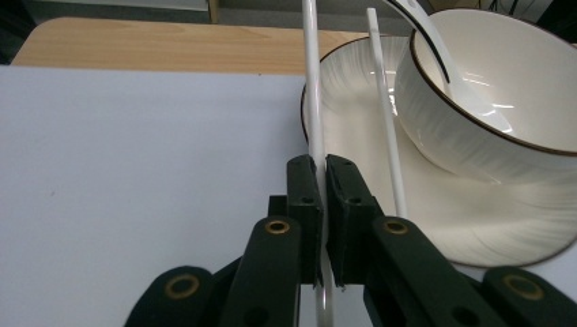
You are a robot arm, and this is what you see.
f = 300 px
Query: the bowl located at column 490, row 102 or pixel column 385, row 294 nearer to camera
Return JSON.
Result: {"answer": "pixel column 385, row 294"}
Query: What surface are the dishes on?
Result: They are on a white sheet or mat laid over a light wooden tabletop.
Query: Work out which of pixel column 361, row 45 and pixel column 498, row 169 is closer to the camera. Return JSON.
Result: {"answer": "pixel column 498, row 169"}
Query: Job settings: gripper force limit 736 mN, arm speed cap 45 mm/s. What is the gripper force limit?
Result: The gripper force limit is 736 mN.
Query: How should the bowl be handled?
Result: Grip it gently and keep it level, since it looks breakable and has a utensil resting in it.
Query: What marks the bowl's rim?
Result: A thin dark brown line runs around the rim.
